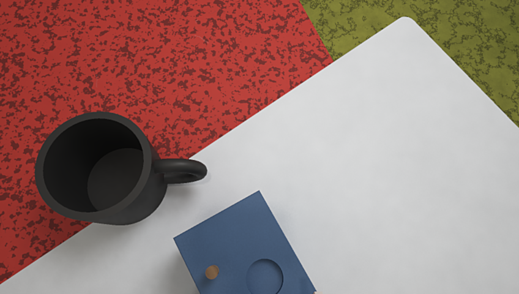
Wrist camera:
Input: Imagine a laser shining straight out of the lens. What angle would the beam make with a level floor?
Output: 72 deg.
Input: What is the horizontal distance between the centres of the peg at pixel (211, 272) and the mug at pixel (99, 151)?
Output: 3.9 in.
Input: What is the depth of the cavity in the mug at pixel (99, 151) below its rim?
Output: 2.4 in.
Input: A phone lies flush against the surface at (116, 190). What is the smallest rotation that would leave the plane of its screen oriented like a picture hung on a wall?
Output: 90 deg.
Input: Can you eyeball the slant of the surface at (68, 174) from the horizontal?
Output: 88 deg.
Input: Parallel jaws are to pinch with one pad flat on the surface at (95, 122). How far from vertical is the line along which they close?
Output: 89 deg.
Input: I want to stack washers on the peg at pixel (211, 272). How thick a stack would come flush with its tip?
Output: 0.6 in.
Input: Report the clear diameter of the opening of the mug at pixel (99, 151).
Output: 2.4 in.
